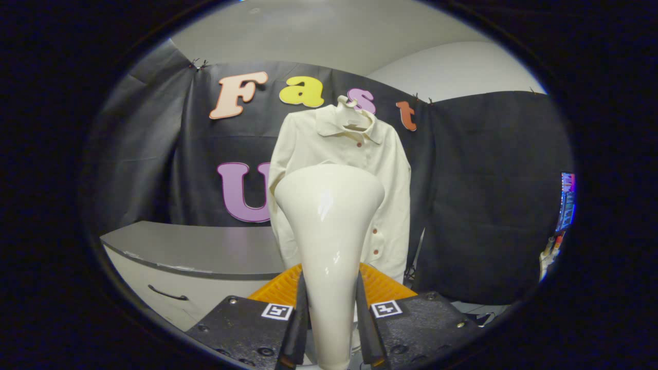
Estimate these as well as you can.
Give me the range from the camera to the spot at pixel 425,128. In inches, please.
40.6 inches
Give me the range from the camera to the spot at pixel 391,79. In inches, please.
58.1 inches
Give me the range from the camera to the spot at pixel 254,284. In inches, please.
7.9 inches
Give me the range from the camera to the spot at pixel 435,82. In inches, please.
40.5 inches
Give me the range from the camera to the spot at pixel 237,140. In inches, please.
23.7 inches
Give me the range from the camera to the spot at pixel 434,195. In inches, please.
42.1 inches
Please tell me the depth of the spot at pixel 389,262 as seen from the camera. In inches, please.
17.6 inches
